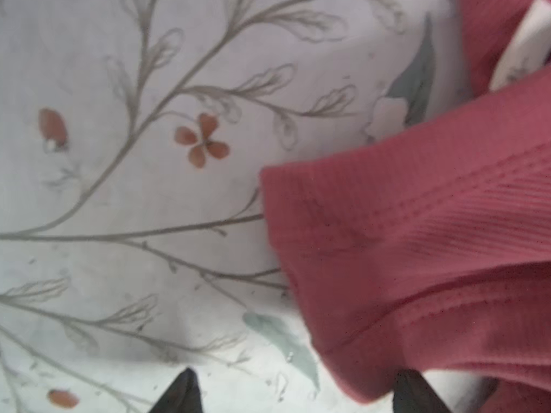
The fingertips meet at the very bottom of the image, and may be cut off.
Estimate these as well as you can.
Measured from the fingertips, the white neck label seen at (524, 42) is 96mm away.
